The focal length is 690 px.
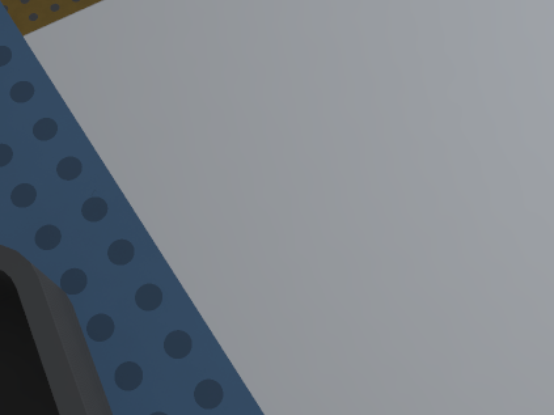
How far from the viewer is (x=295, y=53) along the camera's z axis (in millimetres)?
307

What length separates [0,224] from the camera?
27.6 cm

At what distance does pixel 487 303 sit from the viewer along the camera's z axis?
10.73 inches

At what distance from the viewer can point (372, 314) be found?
26.9 cm

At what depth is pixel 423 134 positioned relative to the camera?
296 millimetres

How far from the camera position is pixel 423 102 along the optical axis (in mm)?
301

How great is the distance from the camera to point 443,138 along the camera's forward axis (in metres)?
0.296
